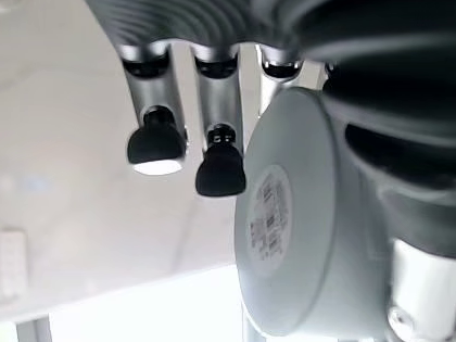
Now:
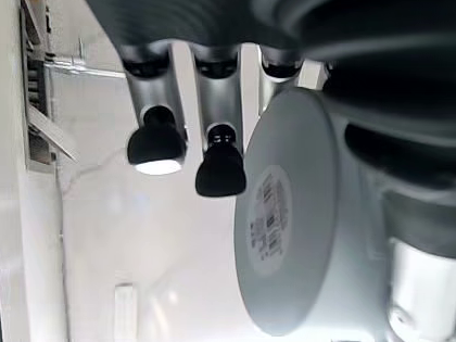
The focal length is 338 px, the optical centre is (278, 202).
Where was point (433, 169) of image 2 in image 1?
on the gripper
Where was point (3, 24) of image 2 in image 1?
out of view
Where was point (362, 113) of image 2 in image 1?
on the gripper
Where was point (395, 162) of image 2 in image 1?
on the gripper
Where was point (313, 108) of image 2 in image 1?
on the gripper
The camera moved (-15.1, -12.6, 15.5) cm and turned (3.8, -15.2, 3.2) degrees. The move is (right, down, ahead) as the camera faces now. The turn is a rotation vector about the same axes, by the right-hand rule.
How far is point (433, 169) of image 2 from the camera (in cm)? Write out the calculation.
Match in image 1: it moves with the camera, so can't triangulate
Depth by eye: about 6.1 cm
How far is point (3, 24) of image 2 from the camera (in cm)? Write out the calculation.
Match in image 1: out of view, so can't triangulate
Depth by eye: about 46.3 cm
